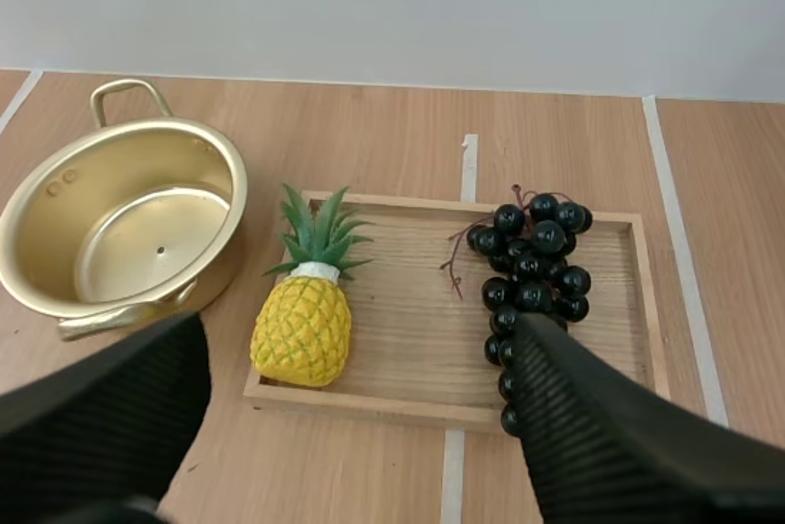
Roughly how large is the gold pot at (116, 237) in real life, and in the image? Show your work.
Real span: about 15.9 cm
Opposite edges: (58, 317), (209, 127)
Apparent span = sqrt((209 - 58)^2 + (317 - 127)^2) = 243 px
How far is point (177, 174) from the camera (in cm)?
44.7
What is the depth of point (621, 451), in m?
0.067
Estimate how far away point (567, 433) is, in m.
0.084
